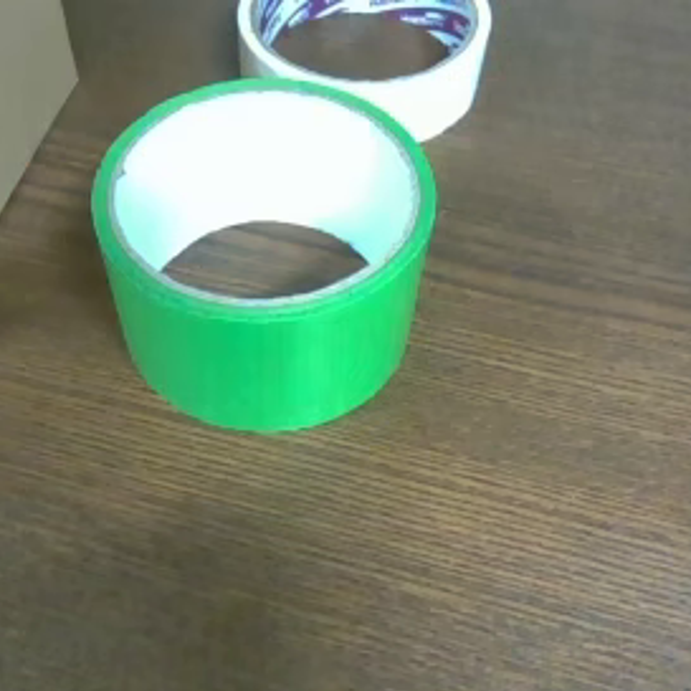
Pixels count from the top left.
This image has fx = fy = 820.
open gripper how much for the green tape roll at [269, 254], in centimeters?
8.4
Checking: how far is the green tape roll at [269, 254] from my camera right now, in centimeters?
27.0
